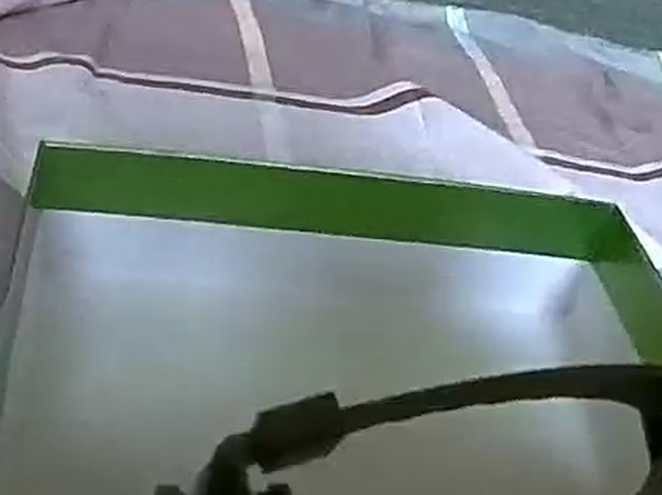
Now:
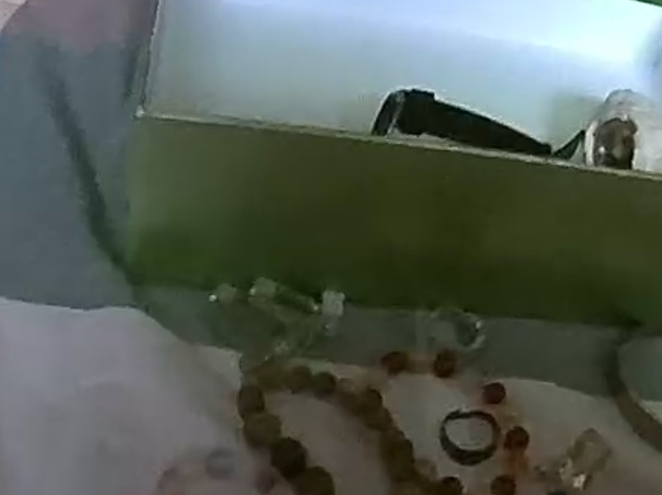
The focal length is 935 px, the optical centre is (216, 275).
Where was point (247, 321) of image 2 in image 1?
out of view
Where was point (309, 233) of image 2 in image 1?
out of view
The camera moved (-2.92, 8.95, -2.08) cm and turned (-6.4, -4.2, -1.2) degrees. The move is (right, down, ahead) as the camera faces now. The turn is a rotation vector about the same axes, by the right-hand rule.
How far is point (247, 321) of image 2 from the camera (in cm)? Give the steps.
In image 1: out of view, so can't triangulate
Estimated depth ≈ 30.9 cm
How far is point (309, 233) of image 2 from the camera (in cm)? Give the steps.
In image 1: out of view, so can't triangulate
Estimated depth ≈ 29.9 cm
